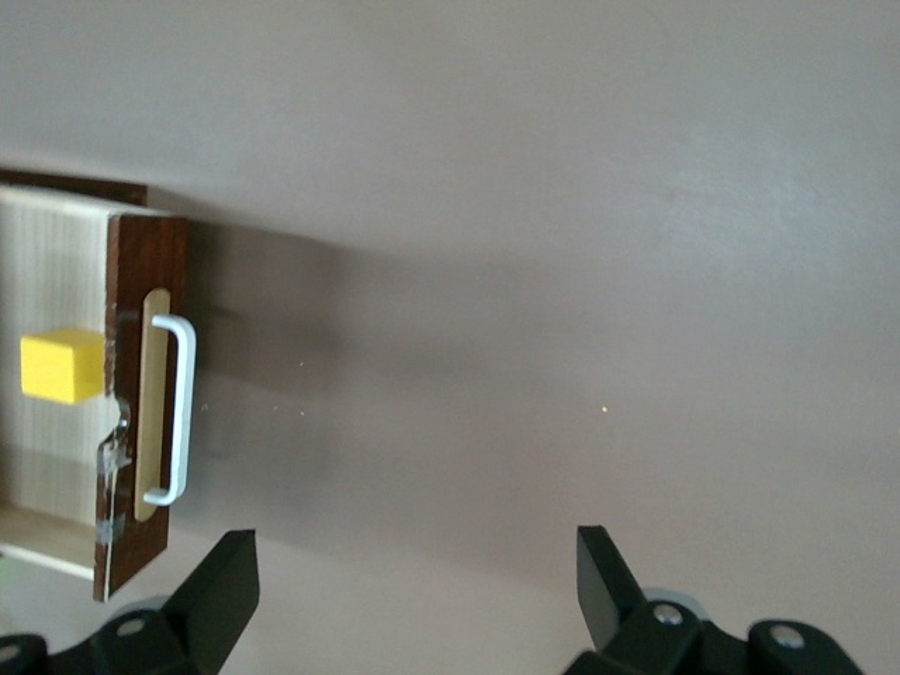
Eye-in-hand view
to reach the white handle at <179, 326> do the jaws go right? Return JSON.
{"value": false}
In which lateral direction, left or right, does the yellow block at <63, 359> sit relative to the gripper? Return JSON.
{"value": "left"}
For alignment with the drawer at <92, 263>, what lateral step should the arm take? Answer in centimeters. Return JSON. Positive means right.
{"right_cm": -30.1}
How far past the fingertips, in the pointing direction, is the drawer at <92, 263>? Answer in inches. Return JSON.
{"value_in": 12.6}
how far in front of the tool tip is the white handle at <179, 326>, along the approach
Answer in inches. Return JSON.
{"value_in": 11.0}
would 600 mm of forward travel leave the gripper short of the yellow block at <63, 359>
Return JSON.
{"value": false}
